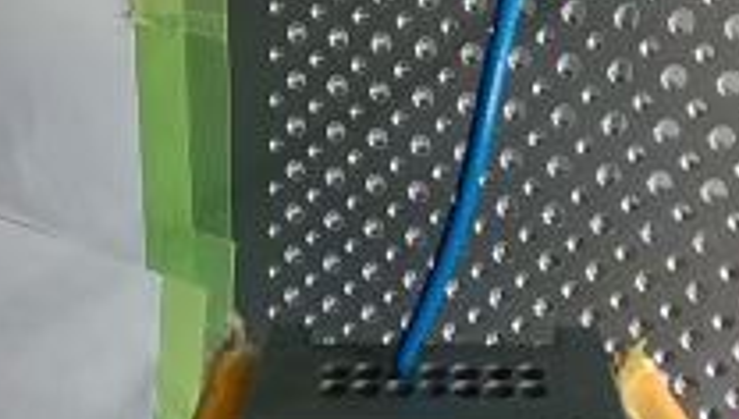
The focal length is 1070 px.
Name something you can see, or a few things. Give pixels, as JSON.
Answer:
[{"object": "connector", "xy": [435, 399]}, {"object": "blue cable", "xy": [477, 158]}]

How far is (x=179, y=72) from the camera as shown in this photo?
491 millimetres

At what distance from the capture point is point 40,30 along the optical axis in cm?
52.5

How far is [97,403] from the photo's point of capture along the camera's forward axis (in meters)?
0.573

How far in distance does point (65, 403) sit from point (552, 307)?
0.289 metres

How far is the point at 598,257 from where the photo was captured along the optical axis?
42.0 cm

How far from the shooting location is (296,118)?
46.9 centimetres

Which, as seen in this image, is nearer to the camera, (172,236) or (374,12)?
(374,12)

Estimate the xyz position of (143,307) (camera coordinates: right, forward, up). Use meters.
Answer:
(-0.112, 0.538, -0.049)

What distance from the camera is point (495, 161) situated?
1.413ft

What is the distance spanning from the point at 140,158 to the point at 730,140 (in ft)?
0.890

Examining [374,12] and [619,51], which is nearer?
[619,51]

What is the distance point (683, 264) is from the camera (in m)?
0.408

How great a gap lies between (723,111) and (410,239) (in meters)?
0.142

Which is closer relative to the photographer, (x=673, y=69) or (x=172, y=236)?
(x=673, y=69)

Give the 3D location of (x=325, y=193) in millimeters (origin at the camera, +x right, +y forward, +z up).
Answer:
(-19, 471, 7)

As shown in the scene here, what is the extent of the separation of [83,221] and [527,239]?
0.234 metres

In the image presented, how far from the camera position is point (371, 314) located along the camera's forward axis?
1.567 ft
